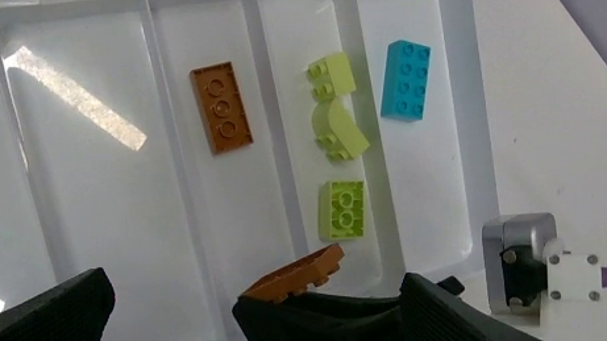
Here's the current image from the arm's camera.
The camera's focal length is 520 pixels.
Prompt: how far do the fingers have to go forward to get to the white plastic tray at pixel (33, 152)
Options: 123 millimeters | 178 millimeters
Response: 178 millimeters

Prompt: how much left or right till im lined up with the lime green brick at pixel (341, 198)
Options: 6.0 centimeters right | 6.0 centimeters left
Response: 6.0 centimeters right

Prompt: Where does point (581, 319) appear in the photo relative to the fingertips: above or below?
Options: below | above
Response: below

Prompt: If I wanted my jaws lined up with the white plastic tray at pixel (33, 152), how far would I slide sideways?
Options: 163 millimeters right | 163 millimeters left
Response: 163 millimeters left

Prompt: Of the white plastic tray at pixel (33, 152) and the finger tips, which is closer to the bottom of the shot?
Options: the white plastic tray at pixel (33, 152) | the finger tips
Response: the finger tips

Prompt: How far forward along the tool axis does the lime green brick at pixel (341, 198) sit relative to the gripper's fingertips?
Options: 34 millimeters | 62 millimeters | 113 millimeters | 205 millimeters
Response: 205 millimeters

